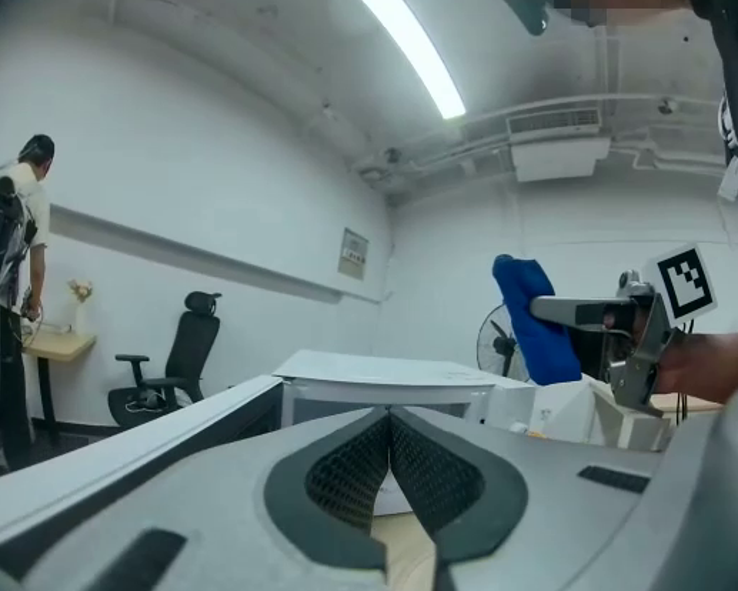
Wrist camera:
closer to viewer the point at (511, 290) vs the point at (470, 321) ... the point at (511, 290)
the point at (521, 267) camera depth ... 0.20 metres
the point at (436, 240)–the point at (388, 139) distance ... 1.35 metres
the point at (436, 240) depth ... 2.68 metres
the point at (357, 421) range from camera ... 0.09 metres
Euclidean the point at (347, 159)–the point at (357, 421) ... 2.94 metres
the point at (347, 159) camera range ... 2.44 metres
